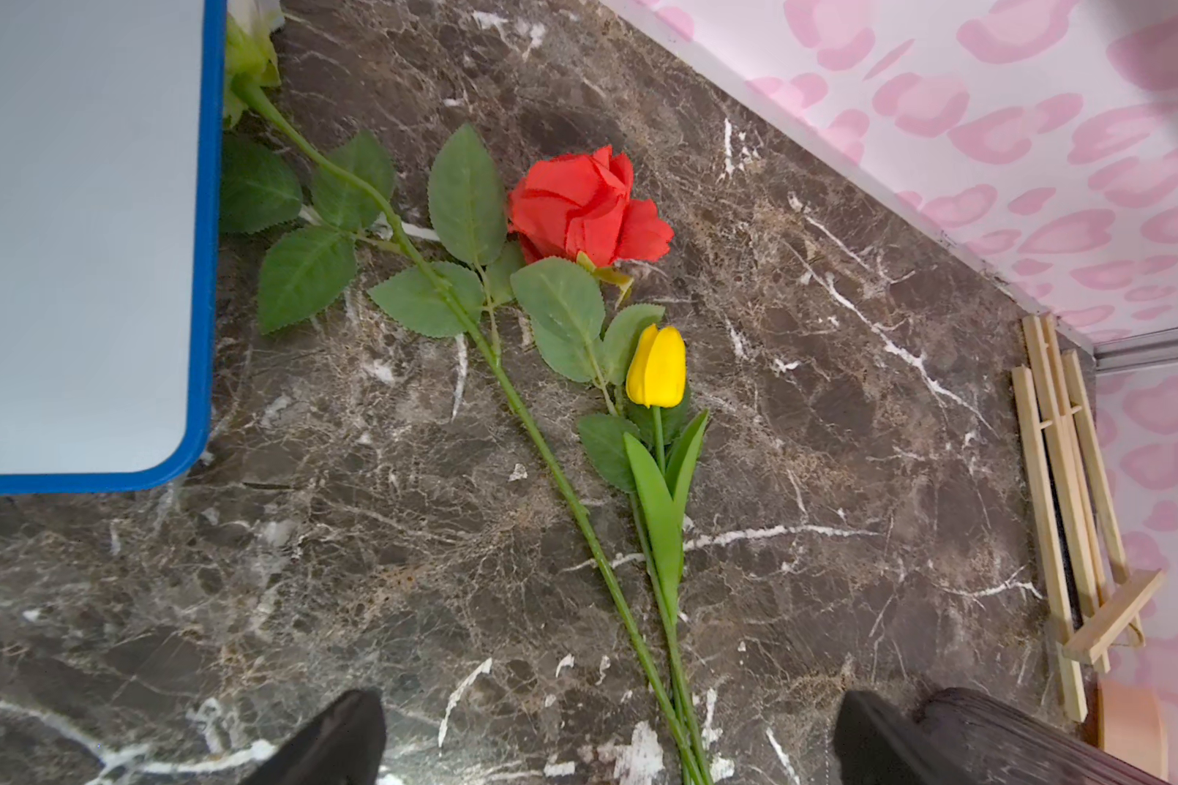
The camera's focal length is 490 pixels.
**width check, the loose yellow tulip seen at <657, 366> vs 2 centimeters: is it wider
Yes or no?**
yes

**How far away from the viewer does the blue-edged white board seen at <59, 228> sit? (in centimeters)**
16.3 centimeters

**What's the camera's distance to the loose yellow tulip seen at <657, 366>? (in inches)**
10.9 inches

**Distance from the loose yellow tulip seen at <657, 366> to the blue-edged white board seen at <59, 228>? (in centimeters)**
24.0 centimeters

